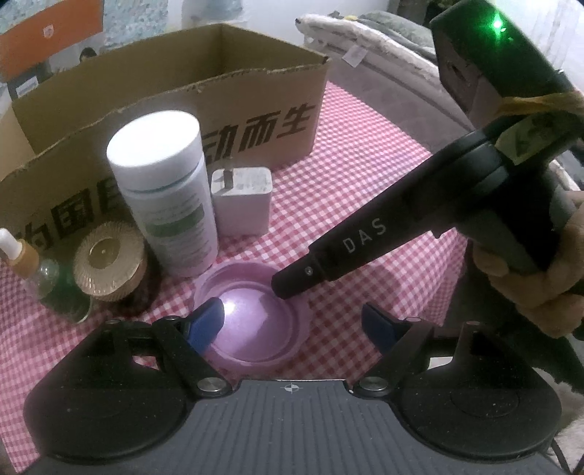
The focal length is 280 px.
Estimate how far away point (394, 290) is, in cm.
20.1
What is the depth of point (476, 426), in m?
0.04
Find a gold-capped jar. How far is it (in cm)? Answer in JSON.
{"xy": [110, 263], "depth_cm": 14.4}
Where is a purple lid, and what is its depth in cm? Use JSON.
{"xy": [252, 318], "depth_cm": 16.9}
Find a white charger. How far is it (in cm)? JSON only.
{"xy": [241, 201], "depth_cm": 18.6}
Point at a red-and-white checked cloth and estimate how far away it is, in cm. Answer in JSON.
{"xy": [364, 190], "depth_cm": 26.3}
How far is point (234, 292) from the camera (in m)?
0.18
